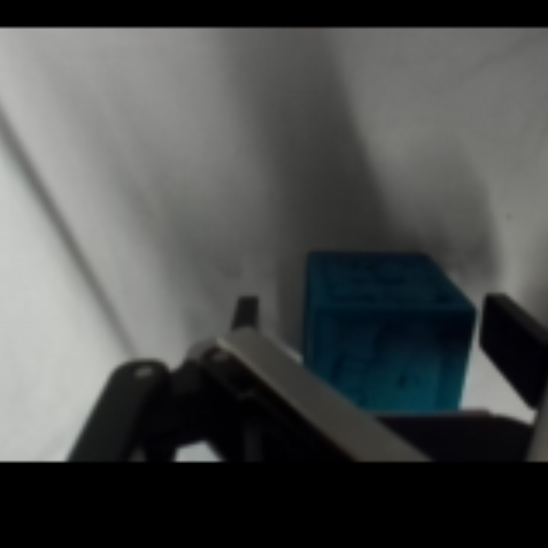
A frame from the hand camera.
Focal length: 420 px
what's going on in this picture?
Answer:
a robot gripper is positioned around a blue cube sitting on a pale, whitish-grey surface.
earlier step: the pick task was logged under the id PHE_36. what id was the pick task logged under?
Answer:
it was logged under PHE_36.
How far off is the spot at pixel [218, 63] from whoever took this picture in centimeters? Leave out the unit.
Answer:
15.7
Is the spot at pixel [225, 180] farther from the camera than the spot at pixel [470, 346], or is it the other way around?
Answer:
spot at pixel [225, 180]
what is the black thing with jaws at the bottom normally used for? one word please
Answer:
gripping
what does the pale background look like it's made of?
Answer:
whitish fabric, maybe a sheet
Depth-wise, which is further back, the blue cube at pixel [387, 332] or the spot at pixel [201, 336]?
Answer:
spot at pixel [201, 336]
